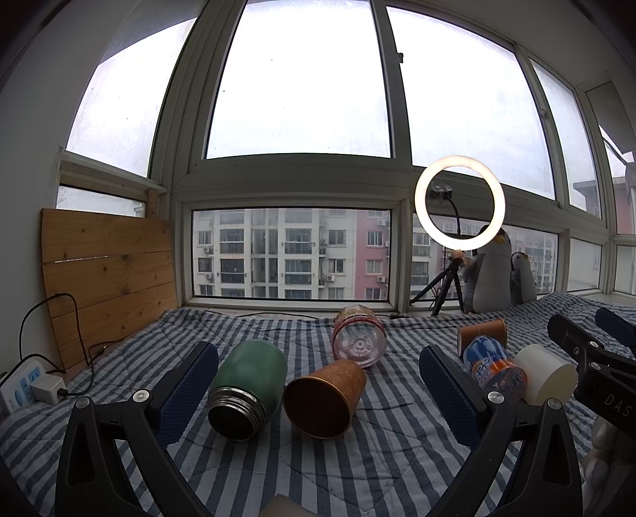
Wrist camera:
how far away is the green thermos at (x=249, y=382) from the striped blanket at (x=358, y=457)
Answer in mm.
127 millimetres

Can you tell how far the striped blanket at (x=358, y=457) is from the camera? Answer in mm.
176 millimetres

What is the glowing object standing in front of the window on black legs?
It is a ring light on a small tripod.

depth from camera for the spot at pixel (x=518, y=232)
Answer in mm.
738 millimetres

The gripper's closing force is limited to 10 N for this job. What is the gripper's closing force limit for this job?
The closing force limit is 10 N.

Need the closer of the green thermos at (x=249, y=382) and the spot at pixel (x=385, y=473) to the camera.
the spot at pixel (x=385, y=473)

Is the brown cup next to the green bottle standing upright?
No, the brown cup is lying on its side.

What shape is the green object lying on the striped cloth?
It is roughly cylindrical, like a bottle.

